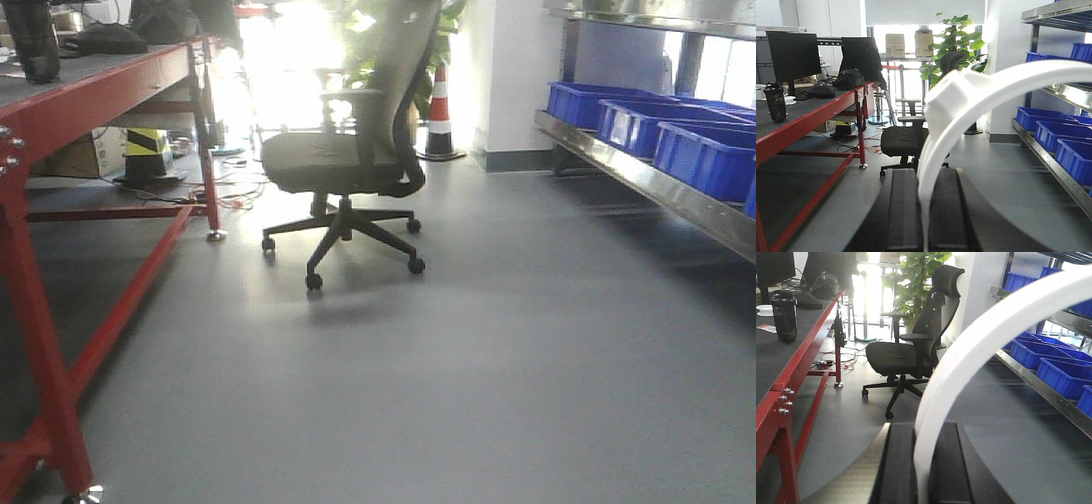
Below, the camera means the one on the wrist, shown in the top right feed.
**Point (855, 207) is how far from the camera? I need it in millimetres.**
Approximately 1914 millimetres.

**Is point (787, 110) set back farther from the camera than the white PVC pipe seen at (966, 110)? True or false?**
True.

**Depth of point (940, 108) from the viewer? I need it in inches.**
Approximately 3.7 inches.

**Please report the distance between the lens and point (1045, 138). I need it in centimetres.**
Approximately 208.1 centimetres.

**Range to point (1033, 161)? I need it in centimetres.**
Approximately 262.5 centimetres.

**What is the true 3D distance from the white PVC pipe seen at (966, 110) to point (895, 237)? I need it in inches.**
Approximately 1.7 inches.

